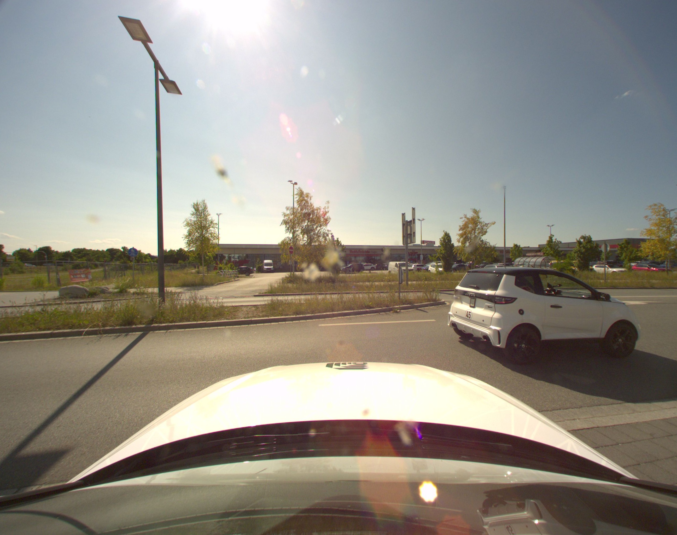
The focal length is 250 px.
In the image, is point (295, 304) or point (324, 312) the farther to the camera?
point (295, 304)

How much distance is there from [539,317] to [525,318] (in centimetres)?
24

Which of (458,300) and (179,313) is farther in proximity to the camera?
(179,313)

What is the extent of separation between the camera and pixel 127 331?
5.73 metres

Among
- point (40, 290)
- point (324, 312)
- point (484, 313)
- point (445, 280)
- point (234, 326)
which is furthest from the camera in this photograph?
point (40, 290)

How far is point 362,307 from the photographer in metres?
7.82

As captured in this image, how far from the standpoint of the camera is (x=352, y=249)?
70232mm

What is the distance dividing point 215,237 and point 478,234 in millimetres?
22878

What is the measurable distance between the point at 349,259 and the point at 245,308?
55.5m

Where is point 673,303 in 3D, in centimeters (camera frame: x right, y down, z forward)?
(1181, 132, 905)

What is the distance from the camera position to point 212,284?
1891 centimetres

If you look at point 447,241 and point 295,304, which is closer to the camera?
point 295,304

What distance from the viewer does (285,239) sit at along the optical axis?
20575mm

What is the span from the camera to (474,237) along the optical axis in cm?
2222

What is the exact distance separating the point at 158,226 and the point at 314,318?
4.99 m

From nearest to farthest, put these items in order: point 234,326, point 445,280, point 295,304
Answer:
point 445,280, point 234,326, point 295,304

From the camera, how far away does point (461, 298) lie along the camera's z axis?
3.91 m

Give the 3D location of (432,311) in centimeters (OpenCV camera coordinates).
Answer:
(167, 84, 472)

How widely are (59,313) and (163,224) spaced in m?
3.28

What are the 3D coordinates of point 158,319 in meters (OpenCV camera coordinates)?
(-4.54, 1.31, 6.24)

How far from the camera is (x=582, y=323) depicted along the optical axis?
13.3 feet

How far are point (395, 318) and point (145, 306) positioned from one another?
6.83 m

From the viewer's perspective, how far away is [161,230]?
702cm
